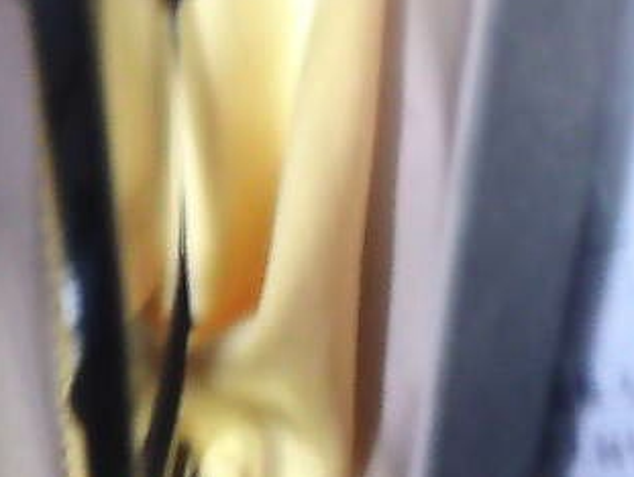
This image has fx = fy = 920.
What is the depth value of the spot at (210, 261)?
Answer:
10.5cm.
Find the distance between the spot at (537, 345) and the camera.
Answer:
8.6cm.
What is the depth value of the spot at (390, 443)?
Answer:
10.4cm.
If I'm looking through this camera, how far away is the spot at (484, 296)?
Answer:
7.8cm.
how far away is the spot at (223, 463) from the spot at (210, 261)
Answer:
2.3cm.
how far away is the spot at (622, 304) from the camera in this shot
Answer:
8.2cm.
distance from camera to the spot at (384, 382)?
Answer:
10.3cm.
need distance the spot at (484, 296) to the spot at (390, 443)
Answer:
3.2cm.
